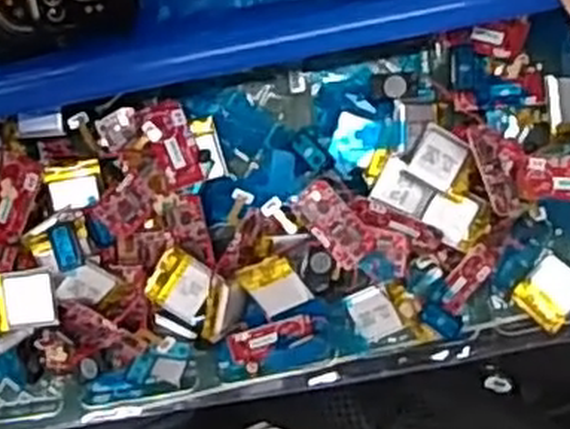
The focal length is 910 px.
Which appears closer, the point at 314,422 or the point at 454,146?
the point at 454,146

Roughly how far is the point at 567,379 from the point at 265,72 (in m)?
0.225

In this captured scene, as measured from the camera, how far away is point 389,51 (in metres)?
0.308

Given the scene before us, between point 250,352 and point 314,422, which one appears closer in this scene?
point 250,352

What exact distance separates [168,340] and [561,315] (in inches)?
5.16

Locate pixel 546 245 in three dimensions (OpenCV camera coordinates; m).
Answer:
(0.089, 0.011, 0.314)

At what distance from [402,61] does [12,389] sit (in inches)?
7.11

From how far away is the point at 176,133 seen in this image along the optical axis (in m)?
0.297

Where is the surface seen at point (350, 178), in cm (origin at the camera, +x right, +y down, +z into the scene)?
(2.2, -1.2, 30.3)

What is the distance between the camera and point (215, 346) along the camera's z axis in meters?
0.310

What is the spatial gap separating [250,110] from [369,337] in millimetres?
88

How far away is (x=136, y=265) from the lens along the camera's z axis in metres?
0.298

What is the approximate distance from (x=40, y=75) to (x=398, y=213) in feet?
0.405

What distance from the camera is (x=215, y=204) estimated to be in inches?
12.12

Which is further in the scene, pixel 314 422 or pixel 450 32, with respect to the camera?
pixel 314 422

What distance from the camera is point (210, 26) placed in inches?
11.60

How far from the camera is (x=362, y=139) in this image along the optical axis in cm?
30.4

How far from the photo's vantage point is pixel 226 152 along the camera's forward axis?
12.22 inches

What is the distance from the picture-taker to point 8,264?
28.6 cm

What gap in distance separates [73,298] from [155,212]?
0.038 meters

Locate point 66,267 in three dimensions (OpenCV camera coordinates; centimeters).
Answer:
(-6.8, 1.6, 27.7)
